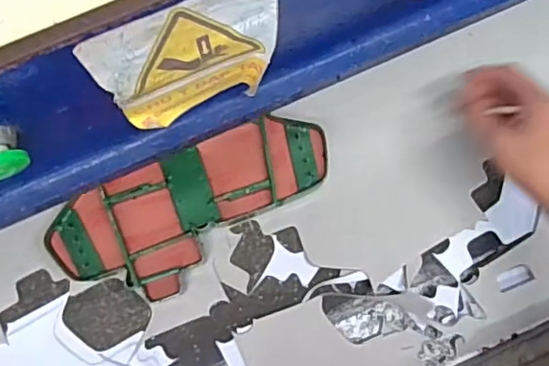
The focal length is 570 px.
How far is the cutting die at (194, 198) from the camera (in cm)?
59.6
